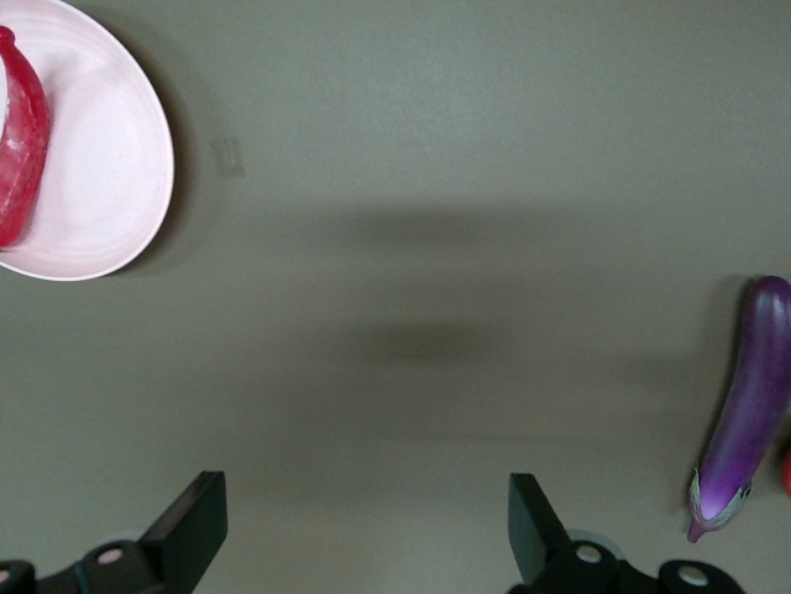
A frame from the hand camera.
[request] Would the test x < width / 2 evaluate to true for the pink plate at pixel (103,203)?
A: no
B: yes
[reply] B
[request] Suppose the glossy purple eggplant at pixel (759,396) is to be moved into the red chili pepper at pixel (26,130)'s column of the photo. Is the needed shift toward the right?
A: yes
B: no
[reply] B
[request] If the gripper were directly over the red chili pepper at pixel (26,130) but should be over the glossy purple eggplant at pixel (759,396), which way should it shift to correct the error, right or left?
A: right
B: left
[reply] A
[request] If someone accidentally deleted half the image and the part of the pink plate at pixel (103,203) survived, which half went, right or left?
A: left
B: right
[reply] B
